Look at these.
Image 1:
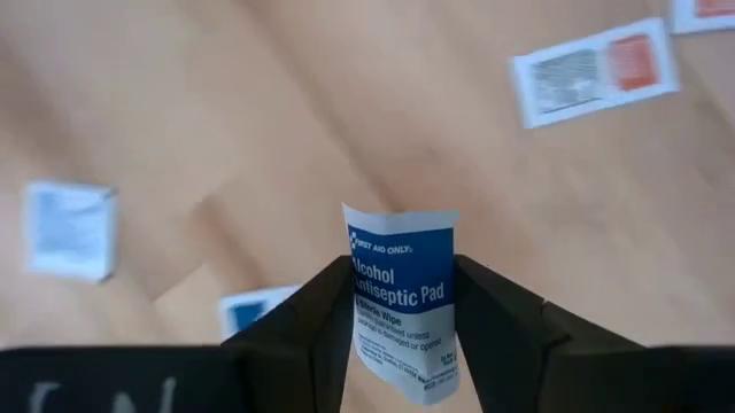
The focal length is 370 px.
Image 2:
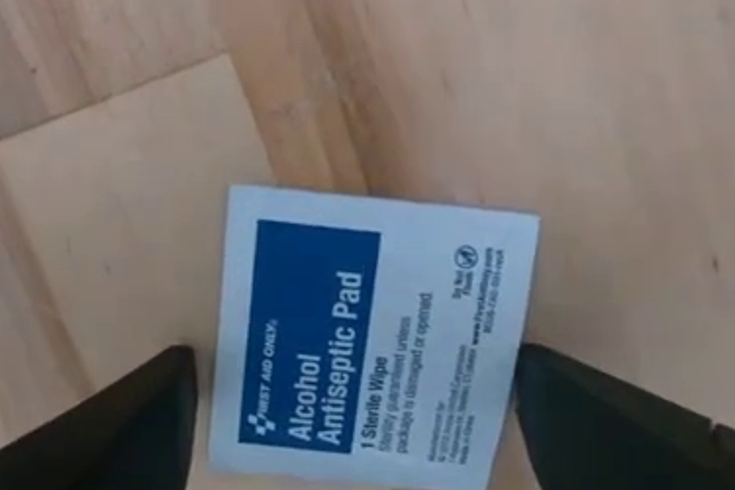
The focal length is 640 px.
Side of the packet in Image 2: left.
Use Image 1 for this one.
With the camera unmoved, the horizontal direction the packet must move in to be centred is left.
